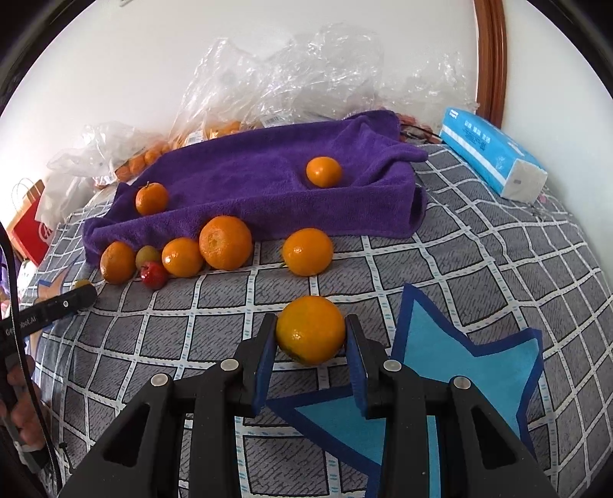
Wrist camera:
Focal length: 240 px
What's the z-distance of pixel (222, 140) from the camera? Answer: 30.7 cm or so.
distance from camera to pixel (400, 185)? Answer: The depth is 16.2 cm.
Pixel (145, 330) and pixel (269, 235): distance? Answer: 12.2 cm or so.
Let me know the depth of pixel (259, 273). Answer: About 16.4 cm.
